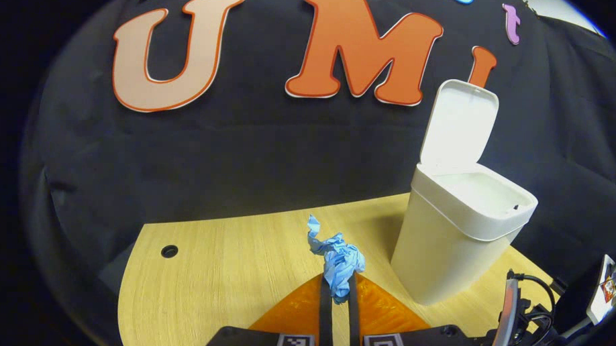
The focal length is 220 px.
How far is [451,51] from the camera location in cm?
41.4

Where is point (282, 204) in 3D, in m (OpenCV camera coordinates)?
(-0.073, 0.099, 0.588)

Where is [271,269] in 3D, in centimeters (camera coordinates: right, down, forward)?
(-8.8, 24.2, 43.0)

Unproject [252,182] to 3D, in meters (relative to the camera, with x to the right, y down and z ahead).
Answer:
(-0.137, 0.026, 0.517)

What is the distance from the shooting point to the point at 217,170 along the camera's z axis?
469 mm

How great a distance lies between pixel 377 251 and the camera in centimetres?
48.5

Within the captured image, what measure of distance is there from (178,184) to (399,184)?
2.213 ft

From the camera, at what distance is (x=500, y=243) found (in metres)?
0.213

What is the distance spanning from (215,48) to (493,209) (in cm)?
67.8

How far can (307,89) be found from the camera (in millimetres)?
421

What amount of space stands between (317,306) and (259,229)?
0.492 meters

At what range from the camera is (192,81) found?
33.7cm

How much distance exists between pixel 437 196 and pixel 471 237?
88mm

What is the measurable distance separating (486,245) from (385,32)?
1.683 ft

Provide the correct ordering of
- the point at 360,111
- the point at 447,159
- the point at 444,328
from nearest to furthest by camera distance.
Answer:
the point at 444,328
the point at 447,159
the point at 360,111

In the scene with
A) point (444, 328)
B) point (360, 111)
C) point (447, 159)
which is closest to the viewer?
point (444, 328)

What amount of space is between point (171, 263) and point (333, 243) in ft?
1.581

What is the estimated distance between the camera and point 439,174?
1.163ft

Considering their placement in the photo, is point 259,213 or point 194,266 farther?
point 259,213

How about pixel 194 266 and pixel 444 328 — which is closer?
pixel 444 328

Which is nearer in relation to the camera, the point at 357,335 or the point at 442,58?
the point at 357,335

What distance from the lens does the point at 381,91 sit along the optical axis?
464mm

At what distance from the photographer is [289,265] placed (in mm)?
443
